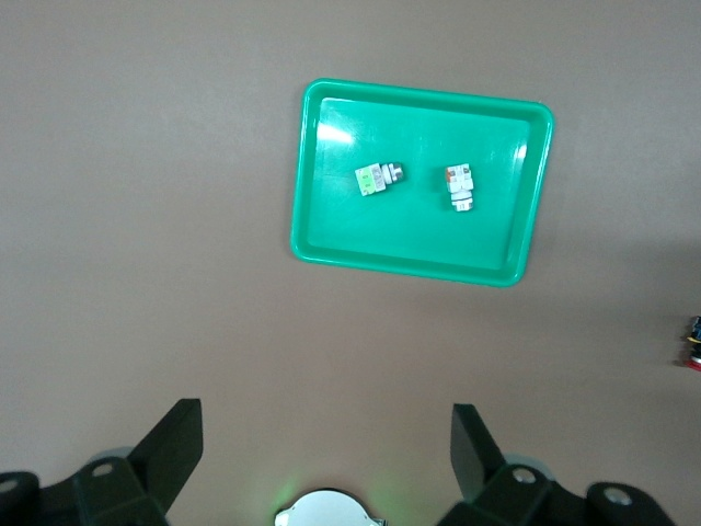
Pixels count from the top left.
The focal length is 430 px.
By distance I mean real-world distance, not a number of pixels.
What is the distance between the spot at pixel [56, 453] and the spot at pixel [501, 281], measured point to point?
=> 816 mm or so.
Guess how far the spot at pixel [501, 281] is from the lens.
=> The depth is 610 mm.
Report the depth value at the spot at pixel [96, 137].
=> 620 mm or so.
